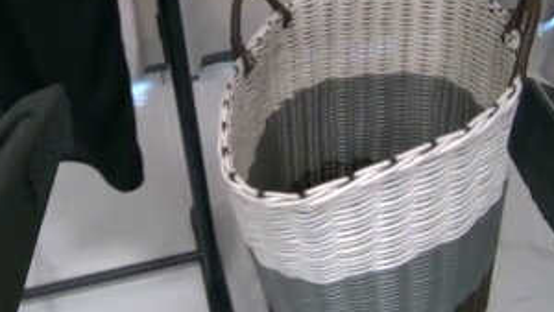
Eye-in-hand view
Query: Checking: how far is the point at [298, 207] from my camera right now?
Result: 54.8cm.
Query: What's the distance from my viewpoint to the point at [468, 205]?
Result: 65.0cm.
Query: distance the point at [495, 93] and the point at [181, 294]
Result: 59.7cm.
Query: whats closer to the camera the point at [255, 200] or the point at [113, 211]
Result: The point at [255, 200].
